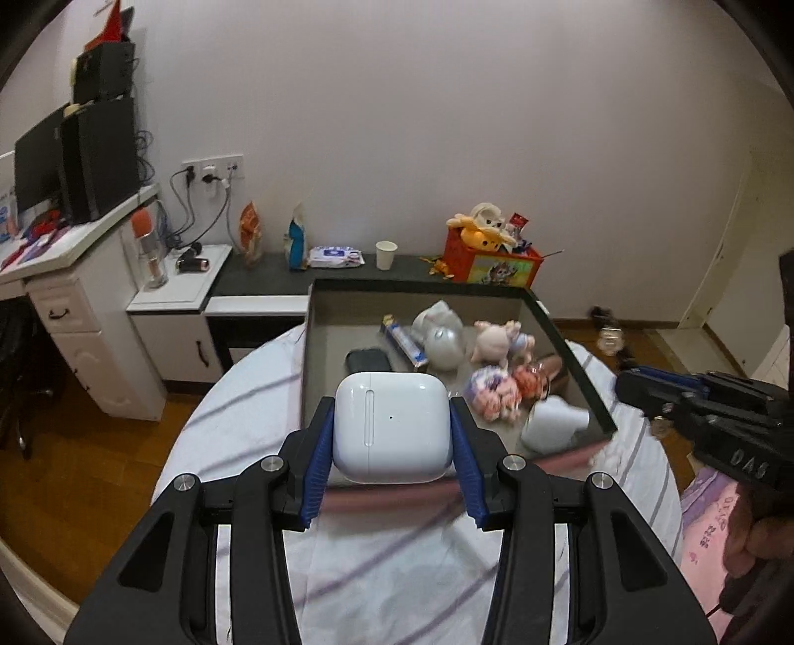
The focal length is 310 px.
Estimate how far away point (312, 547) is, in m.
0.18
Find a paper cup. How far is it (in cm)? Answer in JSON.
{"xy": [386, 255], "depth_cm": 106.0}
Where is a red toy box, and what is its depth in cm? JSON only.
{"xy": [489, 261], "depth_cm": 100.4}
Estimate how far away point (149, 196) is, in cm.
77.5
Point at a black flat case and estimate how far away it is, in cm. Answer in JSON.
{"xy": [367, 360], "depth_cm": 31.1}
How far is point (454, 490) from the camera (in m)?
0.20
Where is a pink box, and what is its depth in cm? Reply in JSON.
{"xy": [380, 497], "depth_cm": 18.9}
